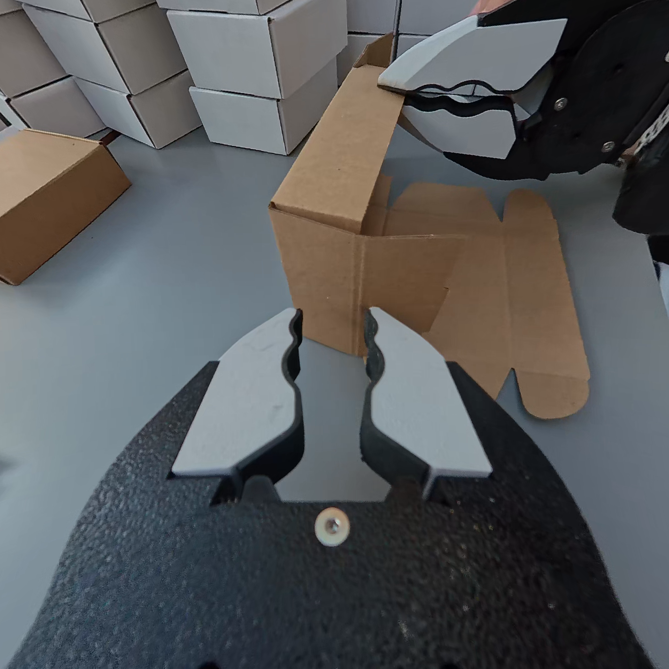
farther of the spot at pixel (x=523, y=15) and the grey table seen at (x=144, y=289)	grey table seen at (x=144, y=289)
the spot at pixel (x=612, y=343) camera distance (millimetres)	190
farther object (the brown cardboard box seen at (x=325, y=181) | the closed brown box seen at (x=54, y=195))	closed brown box
